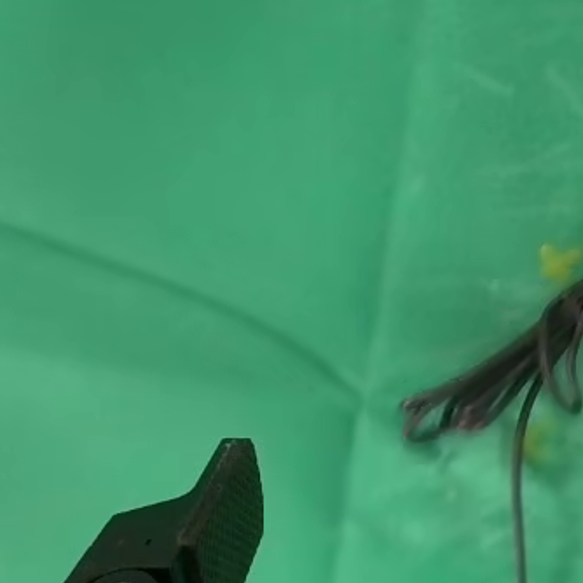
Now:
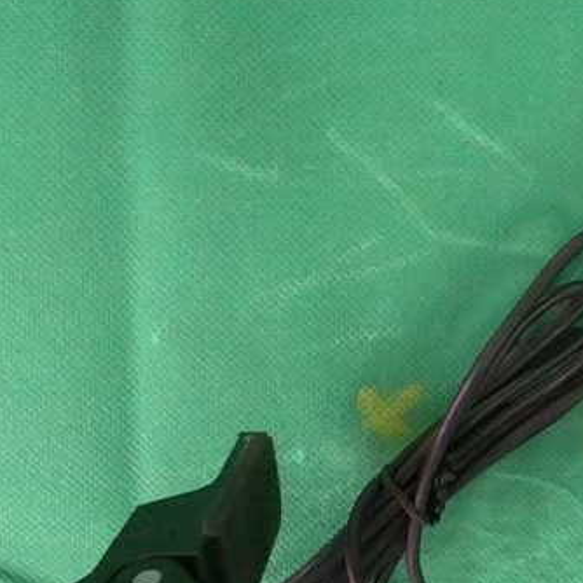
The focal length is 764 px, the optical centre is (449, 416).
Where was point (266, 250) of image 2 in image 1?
[495, 141]
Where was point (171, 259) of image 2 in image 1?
[432, 137]
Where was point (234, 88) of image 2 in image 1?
[493, 30]
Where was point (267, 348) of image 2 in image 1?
[485, 207]
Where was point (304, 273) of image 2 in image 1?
[517, 160]
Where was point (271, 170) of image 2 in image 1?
[507, 87]
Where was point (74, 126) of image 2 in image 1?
[385, 39]
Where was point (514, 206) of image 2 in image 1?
out of view
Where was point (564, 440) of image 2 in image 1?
out of view
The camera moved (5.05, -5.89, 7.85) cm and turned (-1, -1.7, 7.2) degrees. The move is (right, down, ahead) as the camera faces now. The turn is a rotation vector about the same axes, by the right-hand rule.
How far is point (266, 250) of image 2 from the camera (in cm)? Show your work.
In image 1: (495, 141)
Lens distortion: small
Without the rotation = (495, 141) rotated by (1, 1.7, -7.2) degrees = (482, 120)
Disparity in x = 482 - 266 = 216 px
Pixels from centre = 482 - 449 = 33 px
Depth = (focal length * move right - pixels from centre * move ahead) / disparity = (764 * 5.05 - 33 * 7.85) / 216 = (3858.2 - 259.05) / 216 = 3599.15 / 216 = 16.7 cm
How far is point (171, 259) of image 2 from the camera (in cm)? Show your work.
In image 1: (432, 137)
Lens distortion: small
Without the rotation = (432, 137) rotated by (1, 1.7, -7.2) degrees = (419, 125)
Disparity in x = 419 - 171 = 248 px
Pixels from centre = 419 - 449 = -30 px
Depth = (focal length * move right - pixels from centre * move ahead) / disparity = (764 * 5.05 - (-30) * 7.85) / 248 = (3858.2 - (-235.5)) / 248 = 4093.7 / 248 = 16.5 cm
